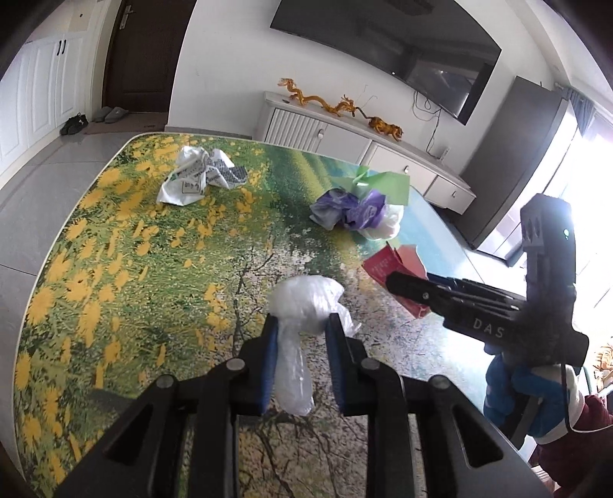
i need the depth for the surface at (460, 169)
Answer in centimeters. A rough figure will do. The surface at (460, 169) sits about 174 centimeters away.
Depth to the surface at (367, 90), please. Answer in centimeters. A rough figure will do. About 117 centimeters from the camera.
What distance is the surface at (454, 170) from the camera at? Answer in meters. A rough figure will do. Approximately 1.74 meters.
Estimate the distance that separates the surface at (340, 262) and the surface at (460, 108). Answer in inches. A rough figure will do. It comes to 75 inches.
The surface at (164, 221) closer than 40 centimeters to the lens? Yes.
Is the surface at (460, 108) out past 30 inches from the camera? Yes.
